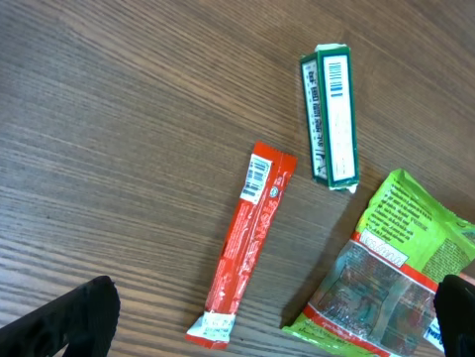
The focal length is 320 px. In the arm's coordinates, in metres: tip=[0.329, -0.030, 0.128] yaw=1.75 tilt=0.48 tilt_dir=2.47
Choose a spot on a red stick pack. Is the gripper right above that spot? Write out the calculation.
Red stick pack: pixel (272, 164)
Where the gripper would land: (204, 198)
Gap right in the image ≈ 0.049 m
Gap up in the image ≈ 0.025 m
Image right, in the arm's axes = (cos(yaw), sin(yaw)) = (cos(1.75), sin(1.75)) = (-0.178, 0.984)
Image up, in the arm's axes = (-sin(yaw), cos(yaw)) = (-0.984, -0.178)
Move = gap right × image right + gap up × image up = 0.049 × (-0.178, 0.984) + 0.025 × (-0.984, -0.178) = (-0.033, 0.044) m
Goal = tip + move = (0.329, -0.030) + (-0.033, 0.044) = (0.296, 0.014) m
Length of the move = √((-0.033)² + 0.044²) = 0.055 m
Lined up (within 0.02 m)? 0.055 ≥ 0.02, so no
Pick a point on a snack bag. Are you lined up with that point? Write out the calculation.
Snack bag: pixel (367, 316)
Where the gripper would land: (204, 198)
Gap right in the image ≈ 0.130 m
Gap up in the image ≈ -0.106 m
Image right, in the arm's axes = (cos(yaw), sin(yaw)) = (cos(1.75), sin(1.75)) = (-0.178, 0.984)
Image up, in the arm's axes = (-sin(yaw), cos(yaw)) = (-0.984, -0.178)
Move = gap right × image right + gap up × image up = 0.130 × (-0.178, 0.984) + (-0.106) × (-0.984, -0.178) = (0.081, 0.147) m
Goal = tip + move = (0.329, -0.030) + (0.081, 0.147) = (0.410, 0.117) m
Length of the move = √(0.081² + 0.147²) = 0.168 m
Lined up (within 0.02 m)? 0.168 ≥ 0.02, so no
